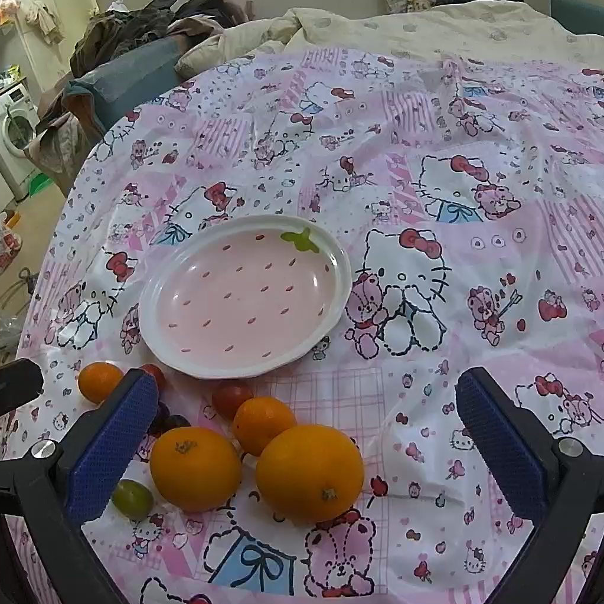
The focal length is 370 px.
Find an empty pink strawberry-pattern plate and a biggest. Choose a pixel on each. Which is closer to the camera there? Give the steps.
Empty pink strawberry-pattern plate: pixel (245, 298), depth: about 34.6 cm
Biggest: pixel (309, 472), depth: about 17.5 cm
Comparison: 17.5 < 34.6
Closer: biggest
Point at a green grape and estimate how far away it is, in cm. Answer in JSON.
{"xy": [133, 497], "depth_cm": 19.2}
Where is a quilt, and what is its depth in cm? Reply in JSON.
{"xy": [529, 260], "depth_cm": 29.4}
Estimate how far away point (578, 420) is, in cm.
18.4
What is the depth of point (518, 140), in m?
0.42
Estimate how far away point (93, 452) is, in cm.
6.7
